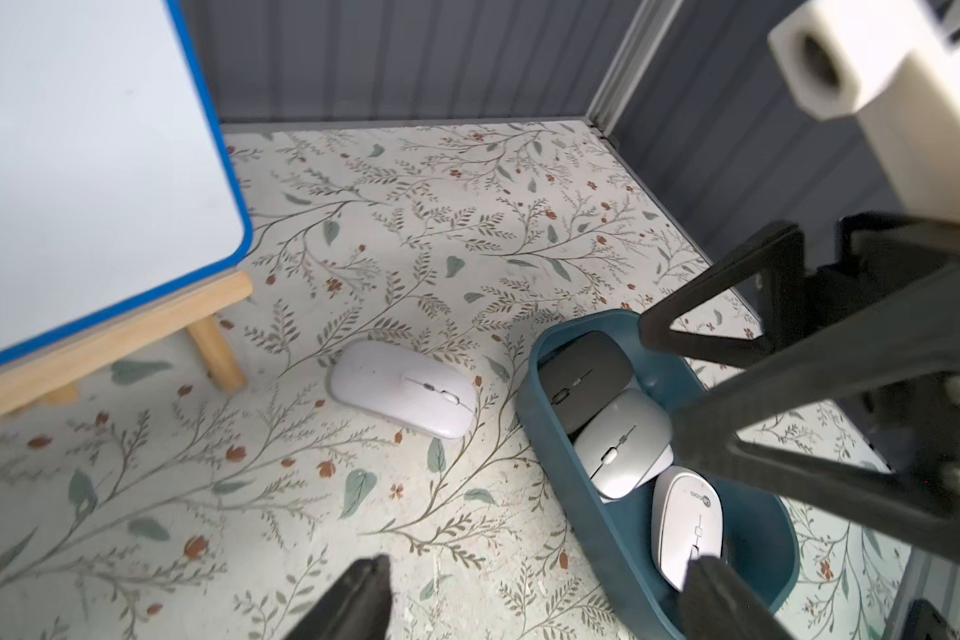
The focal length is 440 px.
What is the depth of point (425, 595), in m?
0.28
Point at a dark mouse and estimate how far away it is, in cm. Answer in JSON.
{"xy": [585, 376], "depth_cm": 37.2}
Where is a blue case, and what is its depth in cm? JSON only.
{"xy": [611, 527], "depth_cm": 28.9}
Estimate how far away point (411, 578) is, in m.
0.29
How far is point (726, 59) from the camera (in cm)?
64.6
